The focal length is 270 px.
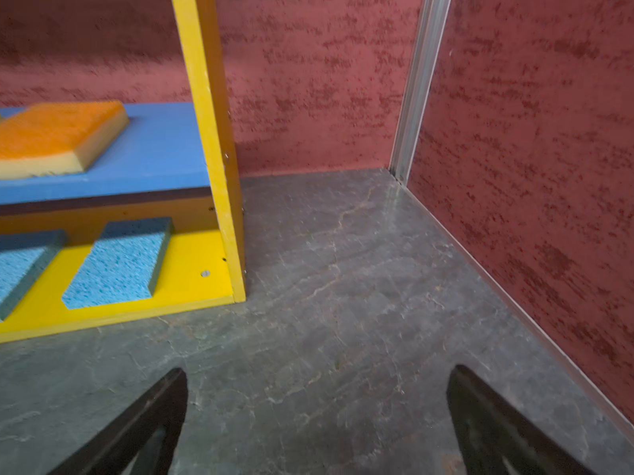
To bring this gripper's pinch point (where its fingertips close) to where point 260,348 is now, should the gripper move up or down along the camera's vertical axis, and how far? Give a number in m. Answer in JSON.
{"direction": "down", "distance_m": 0.048}

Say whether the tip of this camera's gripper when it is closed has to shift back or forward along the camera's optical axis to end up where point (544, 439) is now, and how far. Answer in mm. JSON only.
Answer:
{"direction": "back", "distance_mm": 31}

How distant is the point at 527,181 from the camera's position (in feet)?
1.078

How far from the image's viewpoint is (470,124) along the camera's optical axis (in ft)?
1.328

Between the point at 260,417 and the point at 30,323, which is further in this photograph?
the point at 30,323

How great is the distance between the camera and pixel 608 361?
27.0 cm

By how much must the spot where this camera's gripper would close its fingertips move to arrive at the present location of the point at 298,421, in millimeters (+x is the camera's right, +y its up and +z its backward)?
(-12, -84, -113)

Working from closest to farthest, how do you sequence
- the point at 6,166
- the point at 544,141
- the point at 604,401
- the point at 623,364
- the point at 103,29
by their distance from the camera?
the point at 6,166 < the point at 604,401 < the point at 623,364 < the point at 544,141 < the point at 103,29

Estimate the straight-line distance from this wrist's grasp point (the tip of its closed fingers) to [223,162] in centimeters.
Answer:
16.2

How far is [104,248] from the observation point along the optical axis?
30.0cm

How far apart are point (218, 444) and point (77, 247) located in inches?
11.11

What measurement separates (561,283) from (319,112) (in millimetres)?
426

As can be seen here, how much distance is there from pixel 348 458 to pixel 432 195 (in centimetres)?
43.9

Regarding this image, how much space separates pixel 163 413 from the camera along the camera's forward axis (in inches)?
3.22

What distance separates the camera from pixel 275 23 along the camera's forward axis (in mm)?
402

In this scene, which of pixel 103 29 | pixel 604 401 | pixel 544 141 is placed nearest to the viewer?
pixel 604 401

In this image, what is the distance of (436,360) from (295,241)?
20.8 cm

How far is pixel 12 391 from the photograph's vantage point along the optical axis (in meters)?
0.214

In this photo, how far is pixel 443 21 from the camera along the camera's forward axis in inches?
16.87

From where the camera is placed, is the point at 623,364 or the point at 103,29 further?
the point at 103,29

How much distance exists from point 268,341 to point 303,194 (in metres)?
0.264

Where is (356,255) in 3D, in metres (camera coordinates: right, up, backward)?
(0.051, -0.021, -0.352)

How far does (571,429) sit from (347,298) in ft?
0.651

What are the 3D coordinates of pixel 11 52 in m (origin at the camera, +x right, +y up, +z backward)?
(-0.421, 0.238, -0.354)

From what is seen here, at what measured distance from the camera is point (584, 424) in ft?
0.706

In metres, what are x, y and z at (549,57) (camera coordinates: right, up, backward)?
(0.252, 0.183, -0.289)
